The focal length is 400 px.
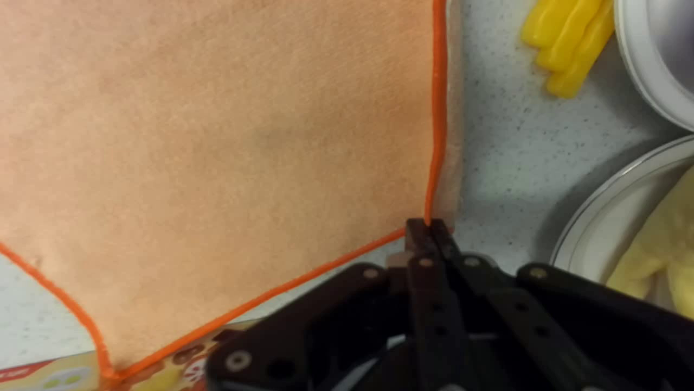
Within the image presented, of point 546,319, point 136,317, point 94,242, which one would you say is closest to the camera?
point 546,319

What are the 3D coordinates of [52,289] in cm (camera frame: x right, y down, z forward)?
(-16.6, 5.2, 22.3)

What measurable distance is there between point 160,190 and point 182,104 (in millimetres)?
48

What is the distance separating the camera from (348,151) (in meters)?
0.20

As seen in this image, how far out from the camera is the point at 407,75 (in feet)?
0.62

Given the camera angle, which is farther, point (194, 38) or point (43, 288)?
point (43, 288)

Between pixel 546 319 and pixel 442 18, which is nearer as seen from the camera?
pixel 546 319

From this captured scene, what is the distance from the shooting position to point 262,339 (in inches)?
3.66

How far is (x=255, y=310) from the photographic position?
24.9 centimetres

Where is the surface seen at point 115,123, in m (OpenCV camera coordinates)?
(-0.107, -0.034, 0.183)

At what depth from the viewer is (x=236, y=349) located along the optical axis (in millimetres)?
90

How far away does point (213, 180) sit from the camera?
0.664 ft

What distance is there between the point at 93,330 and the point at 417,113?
225 millimetres

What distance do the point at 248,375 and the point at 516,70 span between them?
17.9cm

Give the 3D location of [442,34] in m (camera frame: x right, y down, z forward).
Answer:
(0.042, -0.073, 0.179)

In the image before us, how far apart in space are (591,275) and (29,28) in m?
0.32

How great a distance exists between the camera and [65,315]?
0.23 m

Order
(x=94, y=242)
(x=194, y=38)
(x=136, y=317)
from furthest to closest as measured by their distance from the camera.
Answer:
(x=136, y=317), (x=94, y=242), (x=194, y=38)

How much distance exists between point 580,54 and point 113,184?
230 millimetres

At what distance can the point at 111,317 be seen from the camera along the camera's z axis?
0.24 m

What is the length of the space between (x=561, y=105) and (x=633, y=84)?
3.7 centimetres

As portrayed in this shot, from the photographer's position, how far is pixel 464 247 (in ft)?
0.81

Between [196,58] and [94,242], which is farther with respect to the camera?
[94,242]
